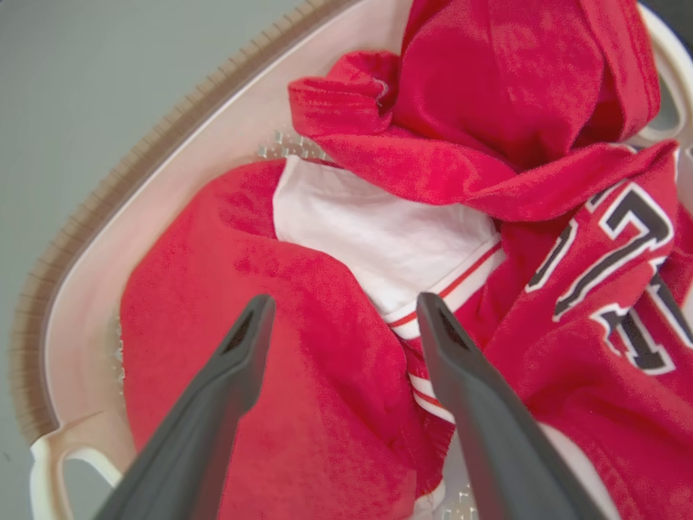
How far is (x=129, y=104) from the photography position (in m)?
0.33

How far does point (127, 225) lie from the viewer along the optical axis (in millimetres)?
167

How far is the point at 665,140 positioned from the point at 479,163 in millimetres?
75

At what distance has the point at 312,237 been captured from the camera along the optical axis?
183 mm

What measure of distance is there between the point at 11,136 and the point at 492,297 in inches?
17.77

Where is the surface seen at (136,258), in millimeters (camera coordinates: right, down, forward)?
(-111, -1, 181)

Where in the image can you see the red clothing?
(309, 375)

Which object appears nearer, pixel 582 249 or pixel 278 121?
pixel 582 249

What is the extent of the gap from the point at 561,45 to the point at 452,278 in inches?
4.23

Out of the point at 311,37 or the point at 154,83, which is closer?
the point at 311,37

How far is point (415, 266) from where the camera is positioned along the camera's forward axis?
18.1 centimetres

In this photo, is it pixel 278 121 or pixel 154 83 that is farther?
pixel 154 83

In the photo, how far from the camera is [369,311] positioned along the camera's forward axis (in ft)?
0.53

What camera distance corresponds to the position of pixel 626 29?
0.442 feet

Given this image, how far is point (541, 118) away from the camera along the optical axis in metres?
0.16

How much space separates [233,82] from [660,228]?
19.1 centimetres

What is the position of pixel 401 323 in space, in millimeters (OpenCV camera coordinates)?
(25, 30, 163)

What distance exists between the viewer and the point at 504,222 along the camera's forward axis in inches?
7.21
